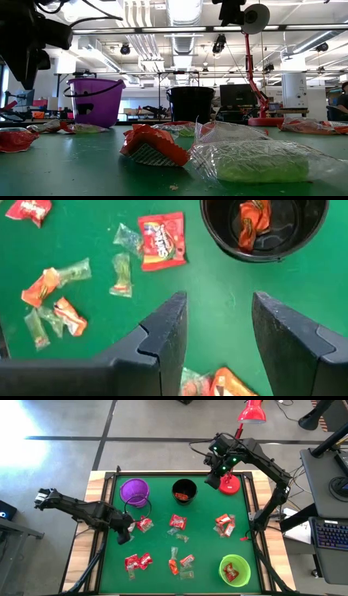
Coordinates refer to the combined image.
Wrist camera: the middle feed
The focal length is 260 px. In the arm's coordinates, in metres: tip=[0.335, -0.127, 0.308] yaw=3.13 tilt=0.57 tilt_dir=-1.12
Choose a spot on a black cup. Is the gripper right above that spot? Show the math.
Black cup: pixel (304, 200)
Spot straight below the gripper: (262, 302)
Error right in the picture: about 0.064 m
Error up in the picture: about 0.143 m
Picture right, in the arm's axes = (cos(yaw), sin(yaw)) = (cos(3.13), sin(3.13)) = (-1.000, 0.012)
Picture up, in the arm's axes = (-sin(yaw), cos(yaw)) = (-0.012, -1.000)
Move = error right * picture right + error up * picture up = 0.064 * (-1.000, 0.012) + 0.143 * (-0.012, -1.000) = (-0.066, -0.142) m
Goal = tip + move = (0.335, -0.127) + (-0.066, -0.142) = (0.269, -0.269) m
Distance to move = sqrt((-0.066)^2 + (-0.142)^2) = 0.157 m
Lined up (within 0.02 m)? 0.157 >= 0.02, so no
